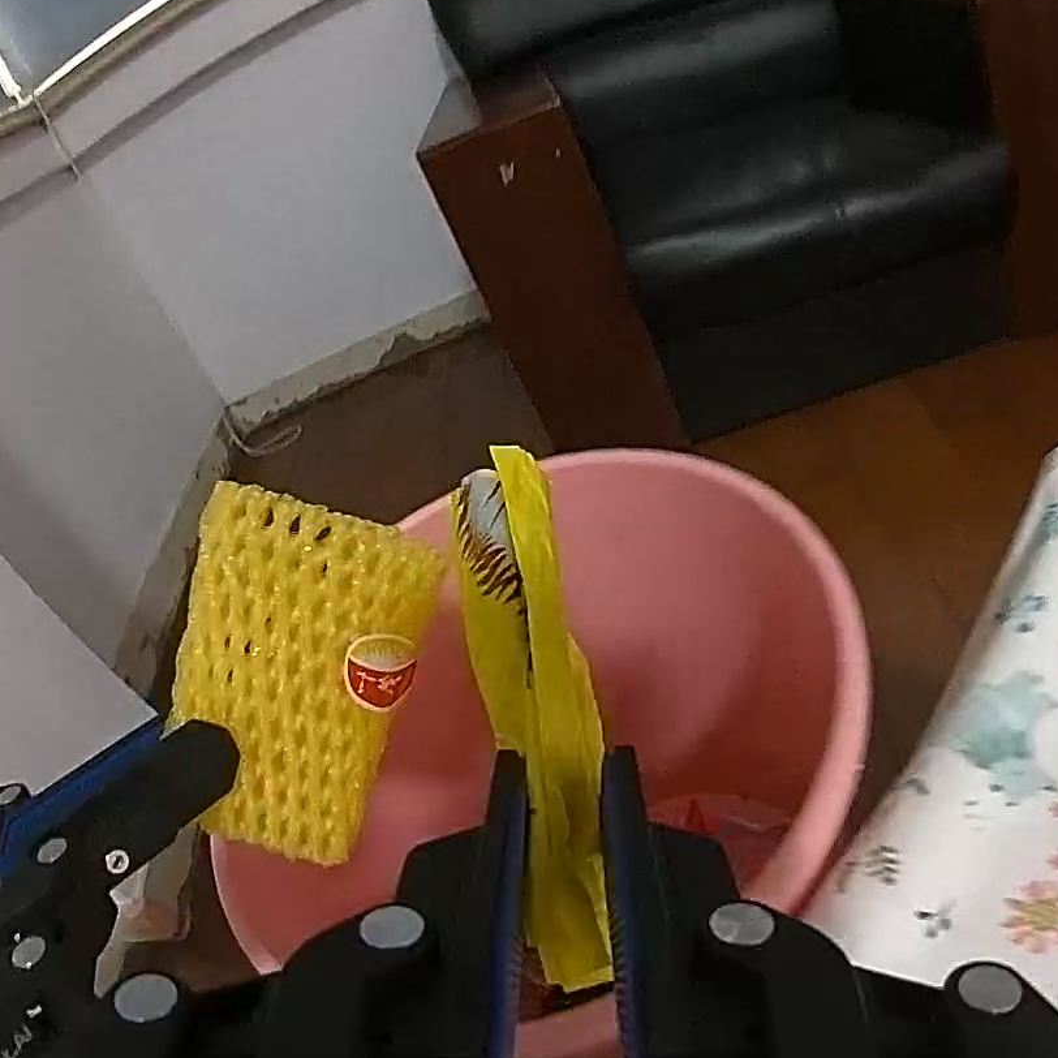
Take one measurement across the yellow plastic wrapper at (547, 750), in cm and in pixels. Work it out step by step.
Physical size ~ 8.9 cm
Edge pixels: (489, 472), (597, 982)
Size in pixels = sqrt((597 - 489)**2 + (982 - 472)**2) = 521 px
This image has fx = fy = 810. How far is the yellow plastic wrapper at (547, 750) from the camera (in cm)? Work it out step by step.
Depth = focal length * physical size / size in pixels = 810 * 8.9 / 521 = 13.8 cm
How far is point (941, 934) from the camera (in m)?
0.178
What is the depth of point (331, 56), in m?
1.295
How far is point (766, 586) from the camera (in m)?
0.270
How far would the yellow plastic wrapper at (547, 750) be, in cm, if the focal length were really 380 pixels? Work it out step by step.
Depth = focal length * physical size / size in pixels = 380 * 8.9 / 521 = 6.5 cm
